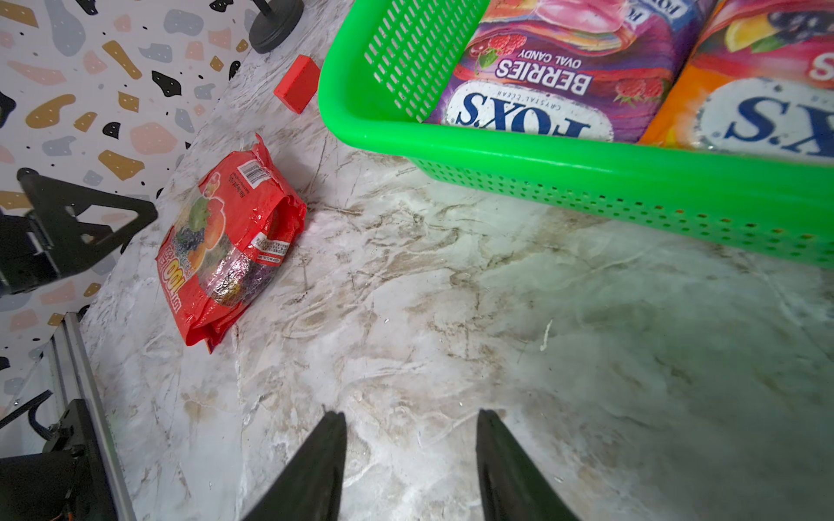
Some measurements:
Determine if the end effector, advanced 100 millimetres along its pointing direction, would still be short of the red candy bag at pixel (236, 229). (yes/no) Yes
To point the jaws dead-on at the basket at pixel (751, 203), how much should they move horizontally and vertically in the end effector's frame? Right by 92 millimetres, up by 65 millimetres
left or right of the jaws: the red candy bag Left
What distance is the basket from the camera at? 79 millimetres
